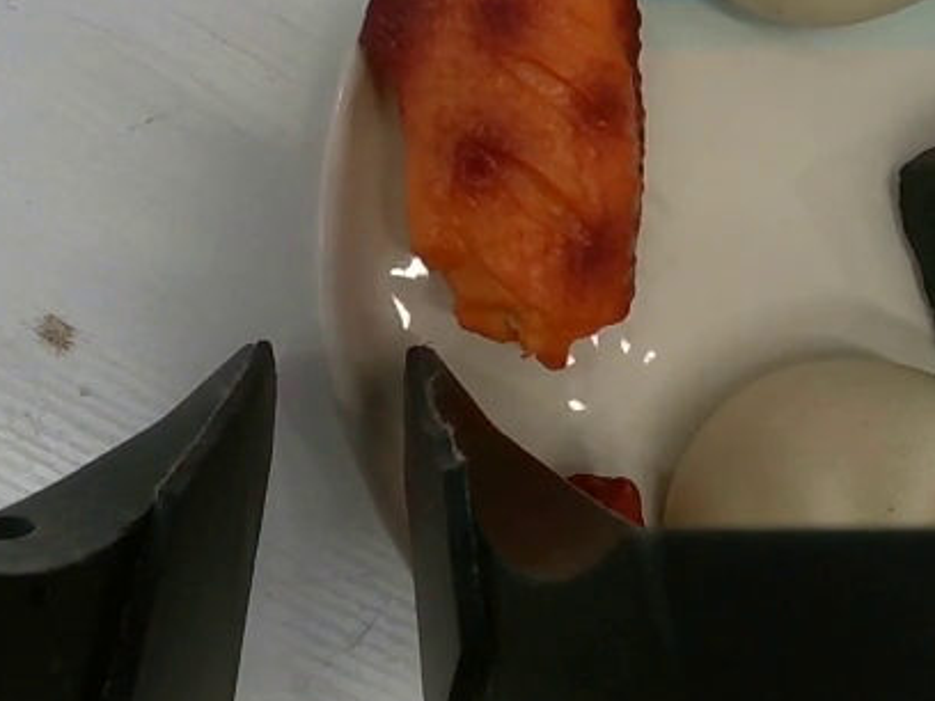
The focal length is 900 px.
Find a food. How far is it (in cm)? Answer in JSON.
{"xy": [503, 10], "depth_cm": 12.2}
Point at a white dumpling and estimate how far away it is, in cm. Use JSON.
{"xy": [828, 440], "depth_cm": 13.0}
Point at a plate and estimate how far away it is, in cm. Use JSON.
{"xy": [773, 253], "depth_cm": 16.2}
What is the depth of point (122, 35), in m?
0.15
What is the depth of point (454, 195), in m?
0.13
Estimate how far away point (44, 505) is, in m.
0.08
